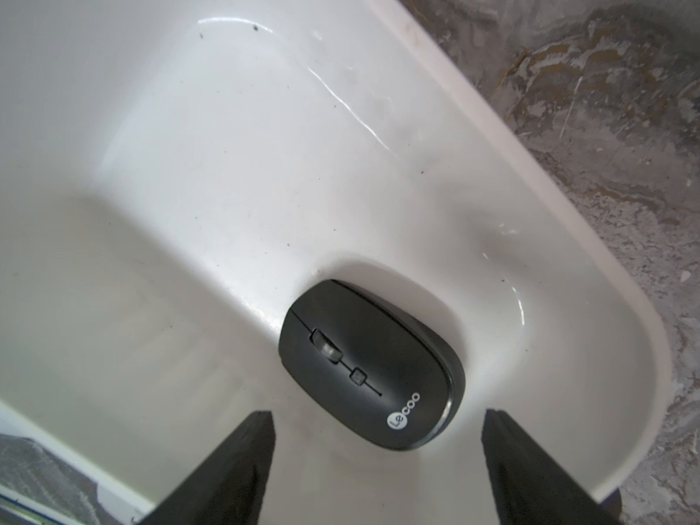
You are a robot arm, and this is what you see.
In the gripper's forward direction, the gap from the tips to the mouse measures 4.0 centimetres.
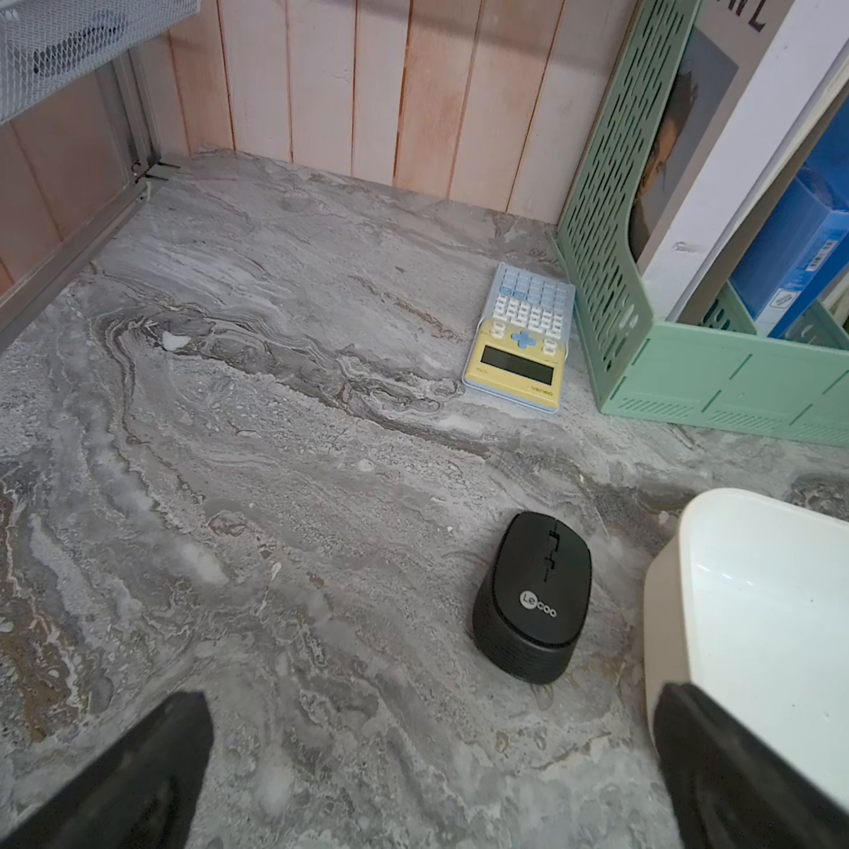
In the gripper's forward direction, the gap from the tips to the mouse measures 12.4 centimetres.
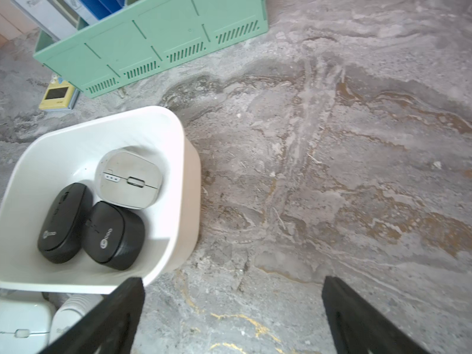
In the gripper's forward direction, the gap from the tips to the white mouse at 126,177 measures 14.4 centimetres.
